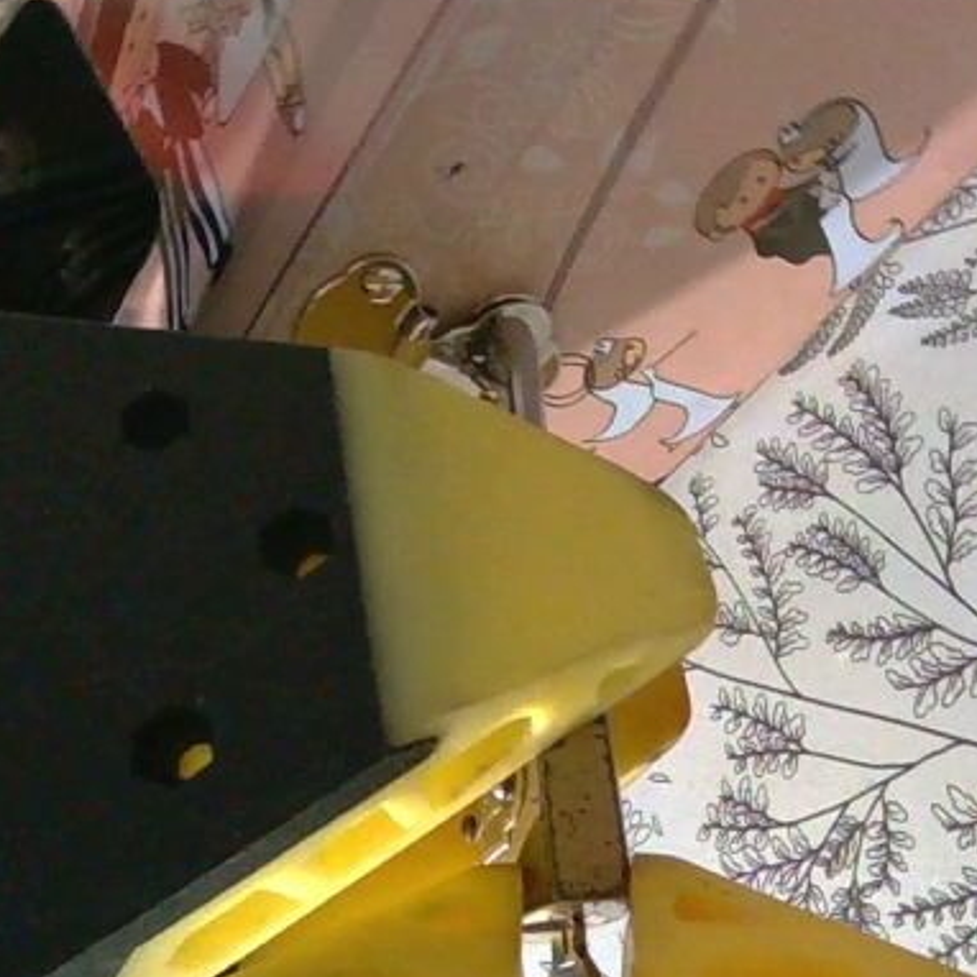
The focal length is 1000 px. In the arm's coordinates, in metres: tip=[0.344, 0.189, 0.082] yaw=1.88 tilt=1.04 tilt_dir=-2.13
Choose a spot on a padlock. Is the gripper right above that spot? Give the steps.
Padlock: at (574, 829)
Going straight down, the gripper lands at: (572, 914)
Gap right in the picture ≈ 0.004 m
Gap up in the picture ≈ 0.007 m
Picture right, in the arm's axes = (cos(yaw), sin(yaw)) = (cos(1.88), sin(1.88)) = (-0.304, 0.953)
Picture up, in the arm's axes = (-sin(yaw), cos(yaw)) = (-0.953, -0.304)
Move = gap right × picture right + gap up × picture up = 0.004 × (-0.304, 0.953) + 0.007 × (-0.953, -0.304) = (-0.008, 0.002) m
New position = tip + move = (0.344, 0.189) + (-0.008, 0.002) = (0.336, 0.191) m
Distance to move = √((-0.008)² + 0.002²) = 0.008 m
Lined up (within 0.02 m)? 0.008 < 0.02, so yes
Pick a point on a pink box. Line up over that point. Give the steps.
Pink box: at (809, 75)
Going straight down, the gripper lands at: (572, 914)
Gap right in the picture ≈ 0.015 m
Gap up in the picture ≈ 0.101 m
Picture right, in the arm's axes = (cos(yaw), sin(yaw)) = (cos(1.88), sin(1.88)) = (-0.304, 0.953)
Picture up, in the arm's axes = (-sin(yaw), cos(yaw)) = (-0.953, -0.304)
Move = gap right × picture right + gap up × picture up = 0.015 × (-0.304, 0.953) + 0.101 × (-0.953, -0.304) = (-0.101, -0.016) m
New position = tip + move = (0.344, 0.189) + (-0.101, -0.016) = (0.243, 0.173) m
Distance to move = √((-0.101)² + (-0.016)²) = 0.102 m
Lined up already (within 0.02 m)? 0.102 ≥ 0.02, so no
